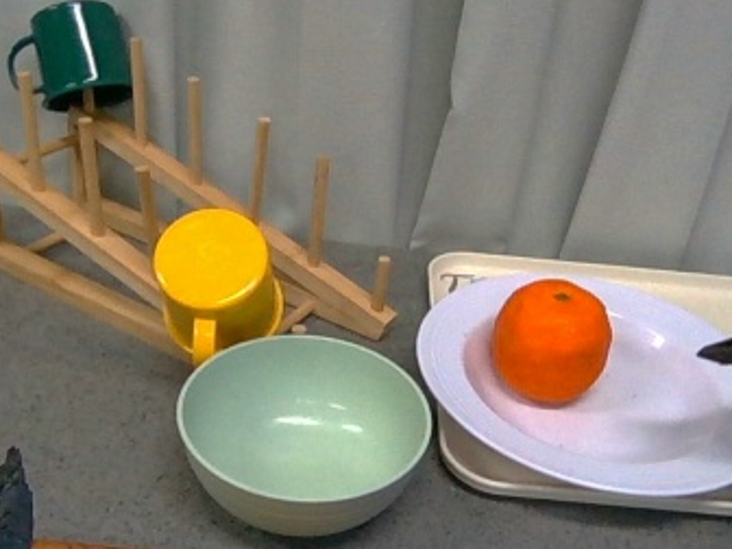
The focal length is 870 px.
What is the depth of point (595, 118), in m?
0.69
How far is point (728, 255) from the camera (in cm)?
73.3
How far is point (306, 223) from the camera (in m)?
0.76
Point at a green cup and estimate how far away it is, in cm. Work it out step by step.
Location: (79, 46)
Endpoints: (65, 3), (72, 107)
Size in pixels = √((72 - 65)² + (107 - 3)²) = 104 px
Real size ≈ 8.0 cm
Depth = focal length × real size / size in pixels = 870 × 8.0 / 104 = 66.9 cm
